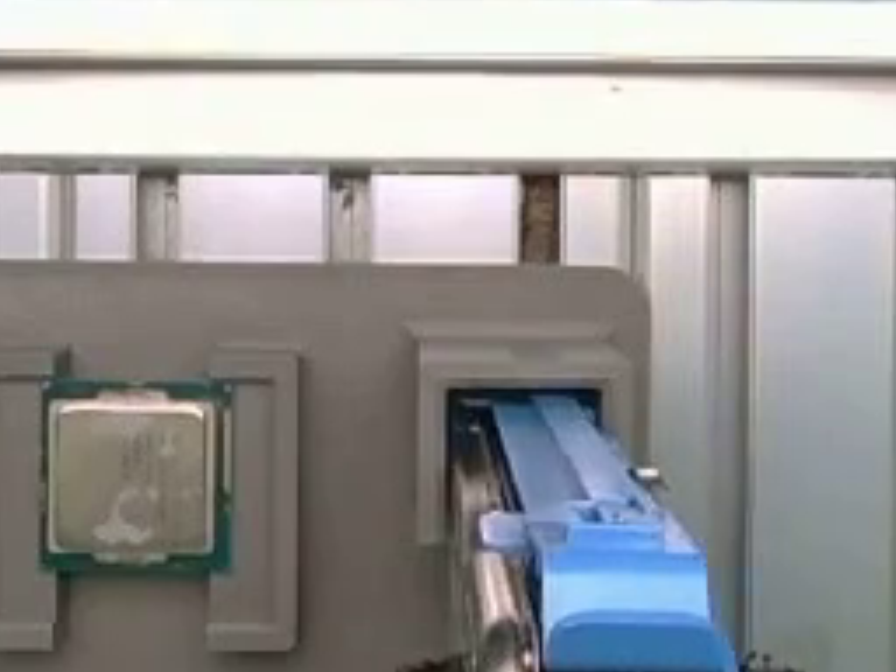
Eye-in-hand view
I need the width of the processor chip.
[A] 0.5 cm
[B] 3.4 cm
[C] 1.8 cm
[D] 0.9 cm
B
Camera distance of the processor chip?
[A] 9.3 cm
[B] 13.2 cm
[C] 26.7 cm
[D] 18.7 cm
C
